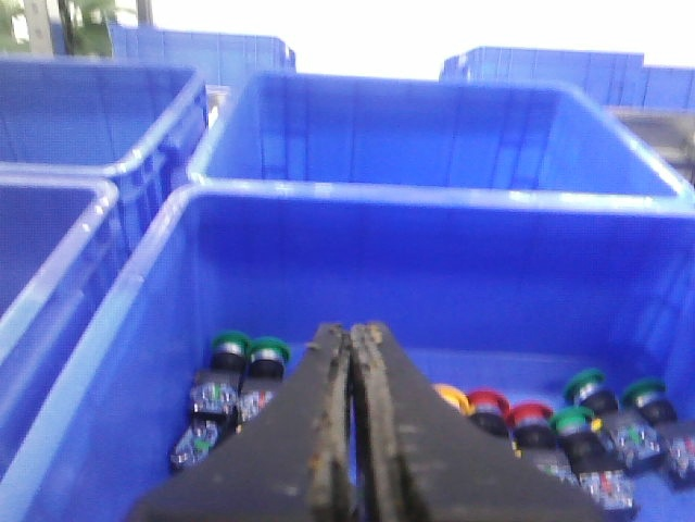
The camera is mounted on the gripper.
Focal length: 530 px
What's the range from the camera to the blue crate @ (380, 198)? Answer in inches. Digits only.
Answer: 16.2
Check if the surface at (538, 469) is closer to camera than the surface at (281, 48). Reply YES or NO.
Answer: YES
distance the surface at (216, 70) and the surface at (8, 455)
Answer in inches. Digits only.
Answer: 42.4
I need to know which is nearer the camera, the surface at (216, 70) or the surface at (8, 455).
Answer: surface at (8, 455)
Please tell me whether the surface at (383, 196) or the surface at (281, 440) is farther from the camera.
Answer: surface at (383, 196)
